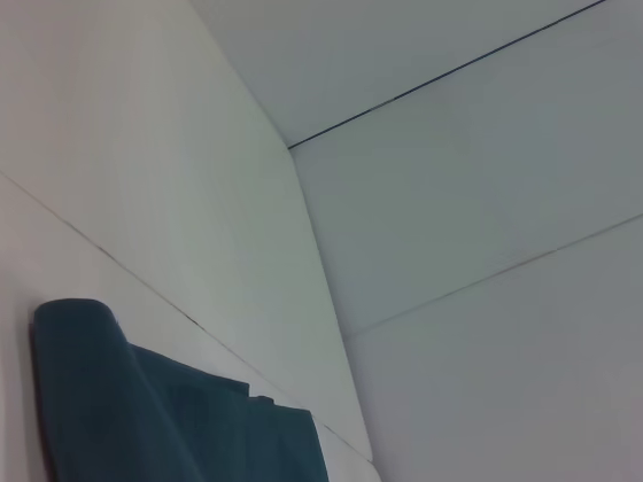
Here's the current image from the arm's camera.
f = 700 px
Query: If I'm looking through this camera, how far away is the spot at (513, 49), in cm?
Result: 116.0 centimeters
Query: If I'm looking through this camera, how far away is the spot at (519, 124), in cm?
Result: 108.6 centimeters
Query: If I'm looking through this camera, how far away is the spot at (193, 83), in cm?
Result: 82.9 centimeters
Query: If I'm looking through this camera, how far away is the spot at (17, 395), in cm?
Result: 32.2 centimeters
Query: If I'm looking through this camera, how far away is the spot at (463, 98), in cm?
Result: 115.3 centimeters
Query: If I'm looking through this camera, how far away is the spot at (198, 14), in cm?
Result: 99.0 centimeters
Query: From where this photo was taken, how far away is the spot at (320, 317), in cm?
Result: 95.2 centimeters
Query: How far apart are the spot at (198, 14) and the spot at (513, 49) in real space, point to point, in cm?
Result: 52.0 centimeters
